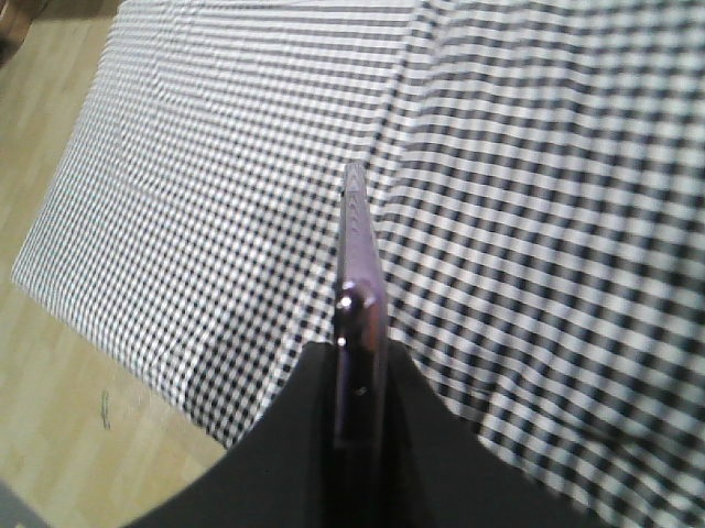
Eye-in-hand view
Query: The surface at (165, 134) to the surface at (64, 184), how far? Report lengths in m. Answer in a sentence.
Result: The actual distance between the surface at (165, 134) and the surface at (64, 184) is close to 0.367m.
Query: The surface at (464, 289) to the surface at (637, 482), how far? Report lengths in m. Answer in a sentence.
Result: The actual distance between the surface at (464, 289) and the surface at (637, 482) is close to 0.194m.
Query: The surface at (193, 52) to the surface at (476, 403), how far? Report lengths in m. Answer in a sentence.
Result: The actual distance between the surface at (193, 52) and the surface at (476, 403) is close to 0.869m.
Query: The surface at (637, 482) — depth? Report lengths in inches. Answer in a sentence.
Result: Looking through the camera, the surface at (637, 482) is about 15.9in away.
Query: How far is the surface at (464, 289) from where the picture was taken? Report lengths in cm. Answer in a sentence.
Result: The estimated depth of the surface at (464, 289) from the camera is 49.5cm.
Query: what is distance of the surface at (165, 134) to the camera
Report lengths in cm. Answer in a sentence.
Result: The surface at (165, 134) lies at roughly 103.0cm from the camera.
